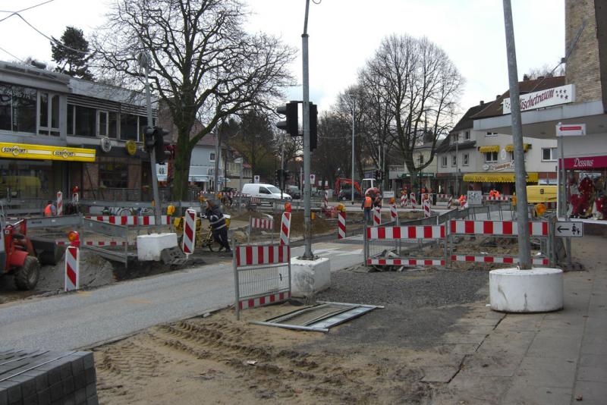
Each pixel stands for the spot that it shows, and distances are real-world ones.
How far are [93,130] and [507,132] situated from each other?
25893mm

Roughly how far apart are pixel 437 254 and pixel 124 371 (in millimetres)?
10652

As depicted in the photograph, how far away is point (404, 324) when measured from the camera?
24.4 ft

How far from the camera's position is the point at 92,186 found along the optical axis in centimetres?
3509

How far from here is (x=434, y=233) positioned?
504 inches

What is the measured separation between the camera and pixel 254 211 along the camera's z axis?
36.1 meters

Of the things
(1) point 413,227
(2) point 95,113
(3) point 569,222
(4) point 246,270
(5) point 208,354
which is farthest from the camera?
(2) point 95,113

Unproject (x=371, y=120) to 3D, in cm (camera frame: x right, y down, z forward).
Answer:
(777, -942, 6450)

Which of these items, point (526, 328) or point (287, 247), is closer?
point (526, 328)

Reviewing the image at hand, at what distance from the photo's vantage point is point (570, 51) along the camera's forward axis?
19578 mm

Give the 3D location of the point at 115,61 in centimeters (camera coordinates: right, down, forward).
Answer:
(-988, -745, 2967)

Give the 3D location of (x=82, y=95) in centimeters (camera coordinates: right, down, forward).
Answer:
(-1383, -671, 3525)

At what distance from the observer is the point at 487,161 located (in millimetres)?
68438

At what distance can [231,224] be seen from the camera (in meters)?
29.3

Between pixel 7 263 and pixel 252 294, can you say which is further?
pixel 7 263

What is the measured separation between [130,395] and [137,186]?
35231mm

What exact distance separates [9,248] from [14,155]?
59.6 ft

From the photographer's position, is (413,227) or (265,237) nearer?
(413,227)

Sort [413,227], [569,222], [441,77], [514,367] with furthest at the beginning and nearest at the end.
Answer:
[441,77] > [413,227] > [569,222] > [514,367]

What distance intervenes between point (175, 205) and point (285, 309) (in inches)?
854

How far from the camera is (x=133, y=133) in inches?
1581

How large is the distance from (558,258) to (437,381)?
829 cm

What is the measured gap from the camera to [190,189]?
41.9 metres
